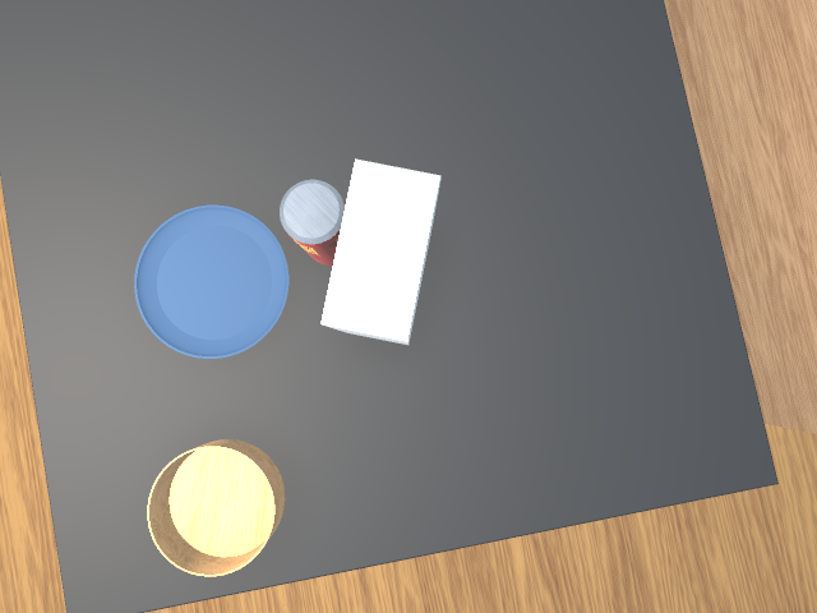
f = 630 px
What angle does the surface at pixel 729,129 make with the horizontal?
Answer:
Roughly 90 degrees.
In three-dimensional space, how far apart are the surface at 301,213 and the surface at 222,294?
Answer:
Roughly 0.174 m.
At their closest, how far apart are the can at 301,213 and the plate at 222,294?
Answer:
Roughly 0.022 m.
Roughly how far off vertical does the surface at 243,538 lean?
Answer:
Roughly 90 degrees.
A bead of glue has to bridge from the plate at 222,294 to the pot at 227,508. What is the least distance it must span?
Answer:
Roughly 0.080 m.
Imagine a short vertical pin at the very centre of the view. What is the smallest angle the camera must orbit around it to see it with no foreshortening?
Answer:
Roughly 86 degrees.
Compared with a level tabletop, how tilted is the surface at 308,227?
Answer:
Roughly 0 degrees.
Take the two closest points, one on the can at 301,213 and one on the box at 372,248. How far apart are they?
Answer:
Roughly 0.007 m.
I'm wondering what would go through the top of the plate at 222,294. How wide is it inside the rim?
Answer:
Roughly 0.149 m.
